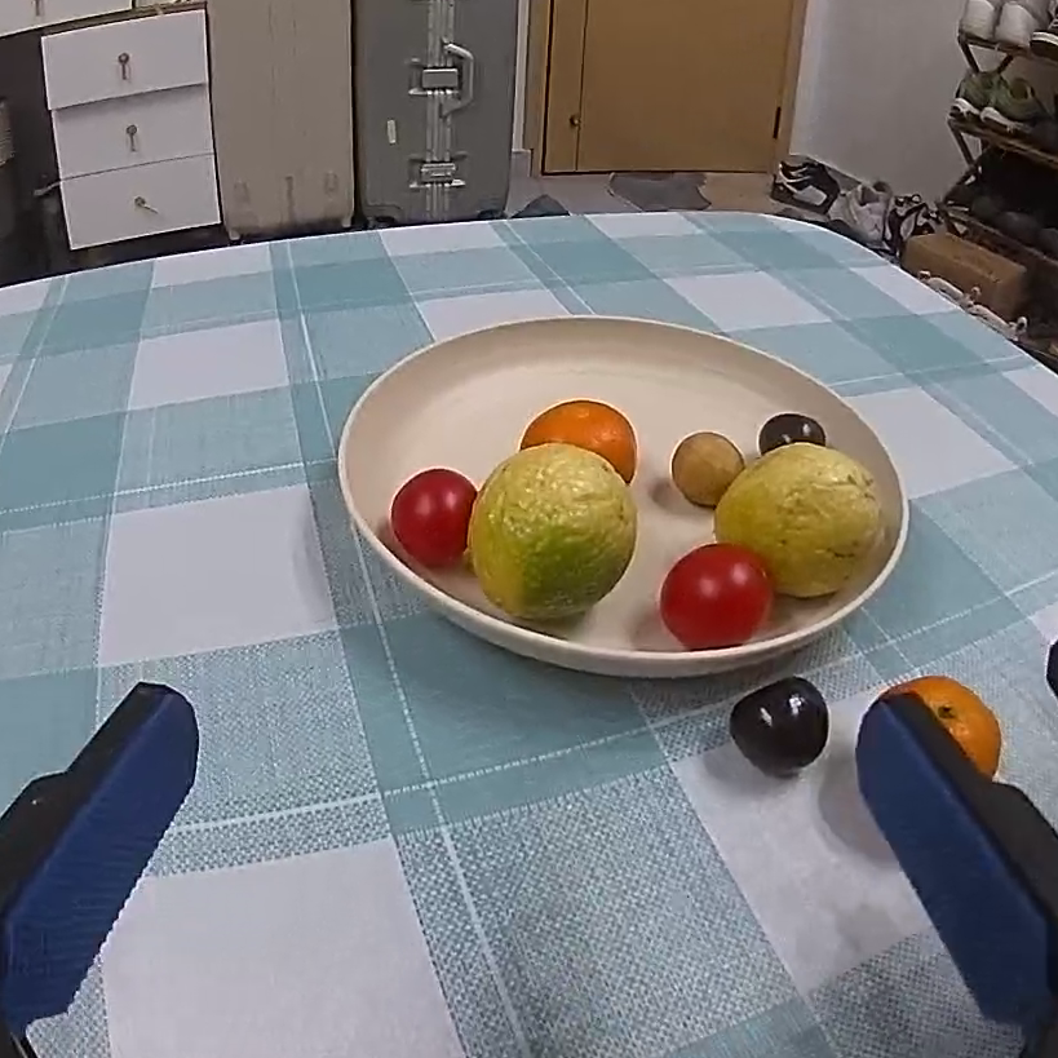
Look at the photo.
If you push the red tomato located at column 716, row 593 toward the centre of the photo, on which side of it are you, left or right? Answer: right
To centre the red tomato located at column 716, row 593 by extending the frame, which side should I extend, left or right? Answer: right
